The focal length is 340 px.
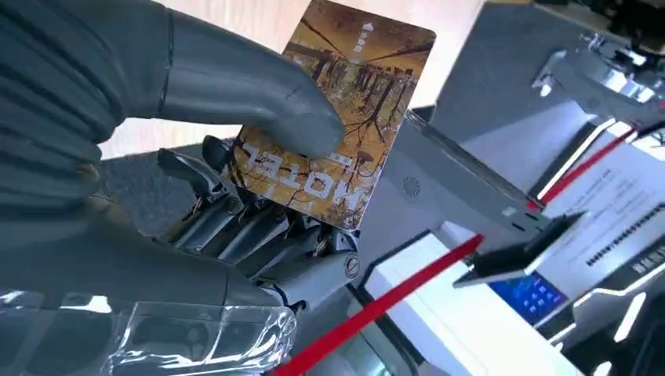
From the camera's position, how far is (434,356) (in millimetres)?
3088

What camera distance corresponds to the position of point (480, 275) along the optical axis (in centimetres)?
112.1

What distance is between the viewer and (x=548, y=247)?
3.386 ft

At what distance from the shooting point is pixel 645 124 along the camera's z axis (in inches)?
94.09

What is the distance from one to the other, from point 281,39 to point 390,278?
10.571ft

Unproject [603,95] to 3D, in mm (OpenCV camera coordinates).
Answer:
(2047, -728, 2539)

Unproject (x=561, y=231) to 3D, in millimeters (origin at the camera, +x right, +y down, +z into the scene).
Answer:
(754, 135, 1111)

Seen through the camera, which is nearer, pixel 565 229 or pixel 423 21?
pixel 423 21

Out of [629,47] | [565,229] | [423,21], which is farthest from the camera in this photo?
[629,47]

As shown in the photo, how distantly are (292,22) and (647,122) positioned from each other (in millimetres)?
3069

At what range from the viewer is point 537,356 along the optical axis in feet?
9.837

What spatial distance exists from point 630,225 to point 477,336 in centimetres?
396.9

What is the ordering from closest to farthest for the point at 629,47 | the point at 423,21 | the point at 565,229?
the point at 423,21
the point at 565,229
the point at 629,47

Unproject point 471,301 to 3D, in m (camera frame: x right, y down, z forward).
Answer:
(1.341, 1.082, 3.271)

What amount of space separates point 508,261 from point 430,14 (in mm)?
917

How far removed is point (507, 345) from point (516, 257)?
2.473 m

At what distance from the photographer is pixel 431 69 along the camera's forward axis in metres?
0.496

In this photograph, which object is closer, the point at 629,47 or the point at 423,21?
the point at 423,21

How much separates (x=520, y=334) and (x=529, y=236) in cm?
255.1

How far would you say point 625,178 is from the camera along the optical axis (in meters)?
5.156

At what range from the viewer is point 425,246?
3665 millimetres

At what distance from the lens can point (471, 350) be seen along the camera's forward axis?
2927 mm
